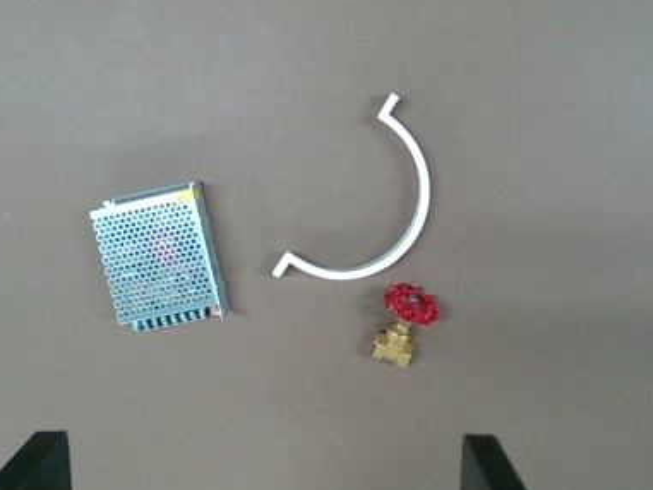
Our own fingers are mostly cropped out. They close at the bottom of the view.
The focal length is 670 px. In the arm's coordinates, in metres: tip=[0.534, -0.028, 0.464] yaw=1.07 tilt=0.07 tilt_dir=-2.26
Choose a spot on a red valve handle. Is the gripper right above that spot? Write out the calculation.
Red valve handle: at (417, 307)
Going straight down, the gripper lands at: (330, 247)
Gap right in the image ≈ 0.079 m
Gap up in the image ≈ -0.050 m
Image right, in the arm's axes = (cos(yaw), sin(yaw)) = (cos(1.07), sin(1.07)) = (0.480, 0.877)
Image up, in the arm's axes = (-sin(yaw), cos(yaw)) = (-0.877, 0.480)
Move = gap right * image right + gap up * image up = 0.079 * (0.480, 0.877) + (-0.050) * (-0.877, 0.480) = (0.082, 0.045) m
Target = tip + move = (0.534, -0.028) + (0.082, 0.045) = (0.616, 0.017) m
Distance to move = sqrt(0.082^2 + 0.045^2) = 0.094 m
Lined up (within 0.02 m)? 0.094 >= 0.02, so no
